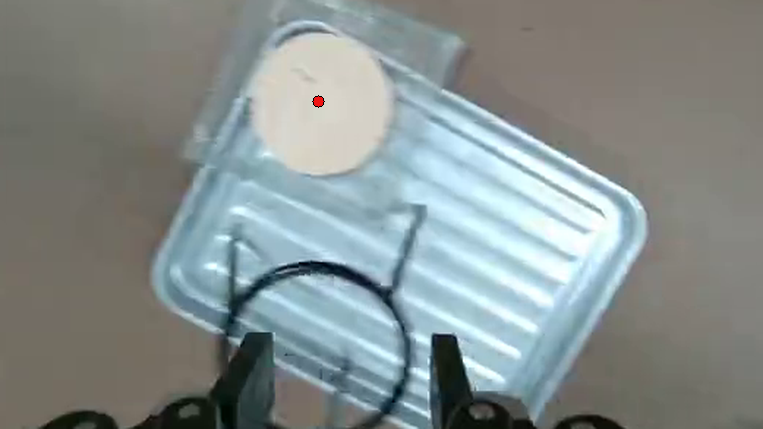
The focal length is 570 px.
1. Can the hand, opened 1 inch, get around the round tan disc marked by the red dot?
no
